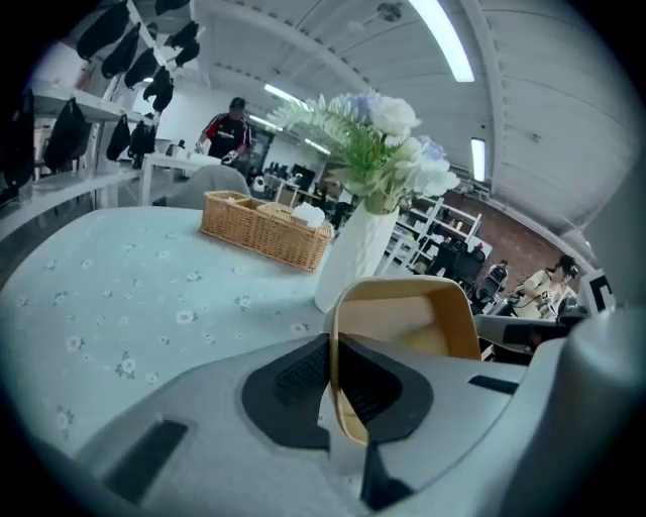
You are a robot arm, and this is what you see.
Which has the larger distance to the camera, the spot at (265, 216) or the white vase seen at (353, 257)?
The spot at (265, 216)
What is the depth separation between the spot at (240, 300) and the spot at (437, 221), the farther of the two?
Roughly 285.2 cm
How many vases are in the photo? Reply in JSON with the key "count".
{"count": 1}
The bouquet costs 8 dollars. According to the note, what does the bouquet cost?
8 dollars
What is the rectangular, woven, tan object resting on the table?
a wicker basket
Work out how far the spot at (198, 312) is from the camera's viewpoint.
Roughly 15.1 cm
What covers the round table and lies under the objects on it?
a floral tablecloth
